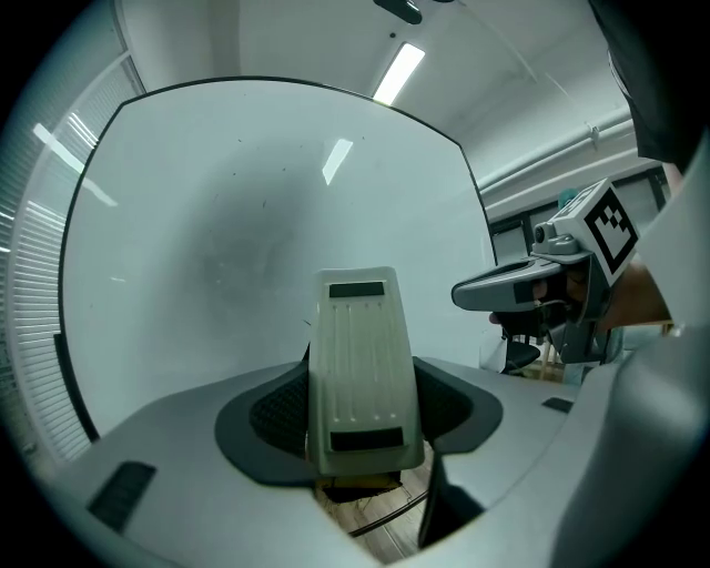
<question>Depth check: which is nearer the camera, the surface at (453, 425) or the surface at (404, 153)?</question>
<answer>surface at (453, 425)</answer>
<question>I'd like the distance from the camera to the surface at (466, 381). Use inches. Just the number.</question>
<answer>2.6</answer>
<question>From where the camera stands, is the surface at (395, 182) or the surface at (428, 382) closer?</question>
<answer>surface at (428, 382)</answer>
<question>What's the range from the camera to the surface at (220, 288) (inches)? Just the number.</question>
<answer>7.9</answer>
